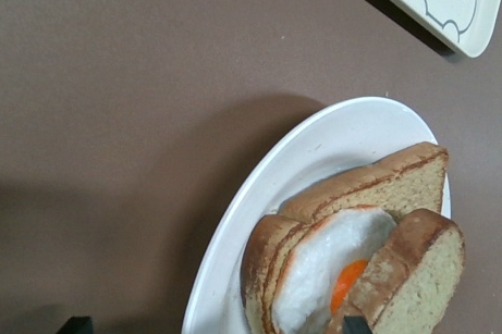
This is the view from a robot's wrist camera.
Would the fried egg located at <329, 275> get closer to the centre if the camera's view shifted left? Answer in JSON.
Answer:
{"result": "no"}
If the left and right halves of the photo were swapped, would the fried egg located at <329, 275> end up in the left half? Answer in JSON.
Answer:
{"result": "yes"}
